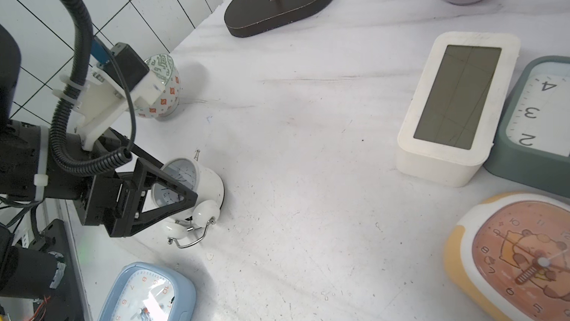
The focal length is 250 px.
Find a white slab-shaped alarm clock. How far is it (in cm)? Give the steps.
Location: (445, 139)
Opposite edges: (433, 181), (476, 32)
Size in the image = √((476 − 433)² + (181 − 32)²) = 155 px
Physical size ≈ 15.0 cm
Distance = focal length × physical size ÷ size in the image = 250 × 15.0 ÷ 155 = 24.2 cm
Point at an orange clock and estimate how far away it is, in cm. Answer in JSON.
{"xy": [550, 272], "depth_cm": 17.6}
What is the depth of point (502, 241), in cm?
19.2
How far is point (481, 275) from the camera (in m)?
0.186
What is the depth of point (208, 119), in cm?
42.0
